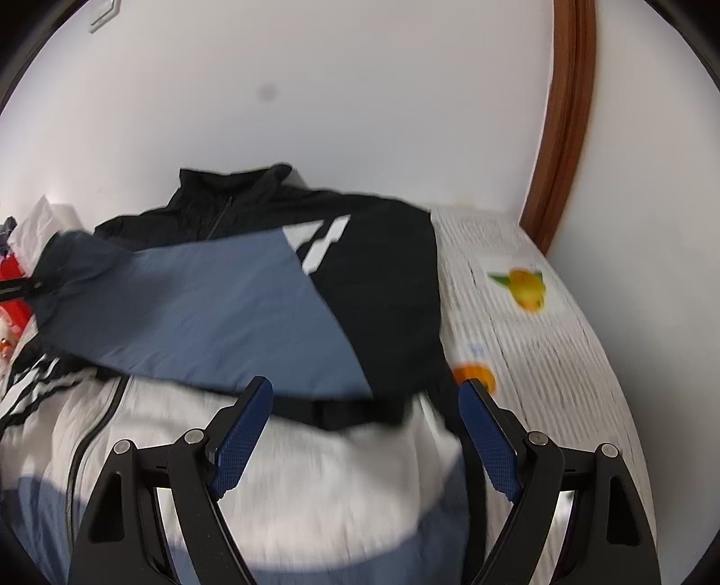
Query: Need to know how much deeper the surface at [443, 226] is than the surface at [239, 291]. In cm, please.
Result: 14.0
Query: Check if the surface at [513, 290] is closer to camera than the surface at [548, 264]. Write 1 for yes and 0 for no.
Result: 1
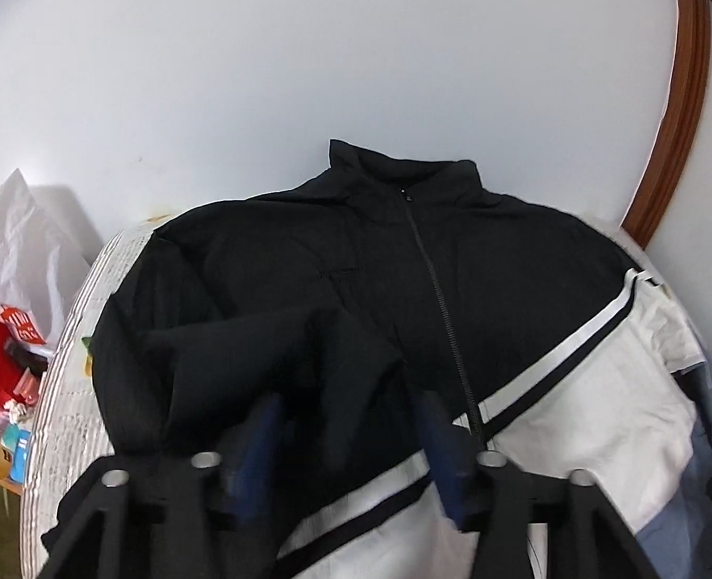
Query: Need to know how much deeper the surface at [442, 65] is than the surface at [570, 331]. In cm, please.
Result: 4.8
Query: Check if the surface at [337, 136] is closer to camera than the surface at [351, 250]. Write 1 for yes and 0 for no.
Result: 0
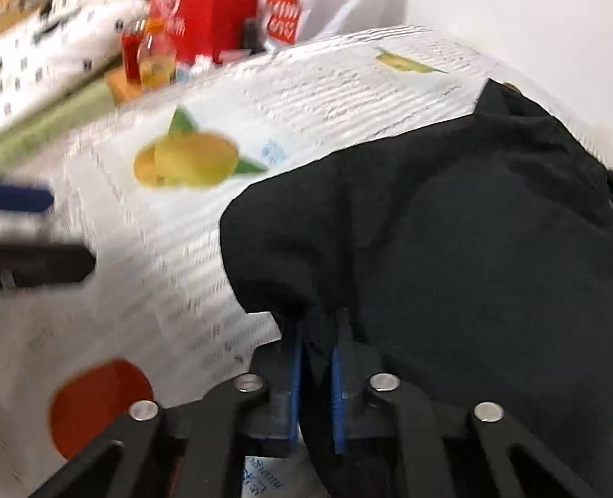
Query: Need to know how much deeper the surface at [415, 306] is than the surface at [269, 480]. In cm, please.
Result: 4.1
Query: Check if the surface at [567, 168] is closer to camera than the surface at [247, 203]. Write 1 for yes and 0 for no.
Result: 0
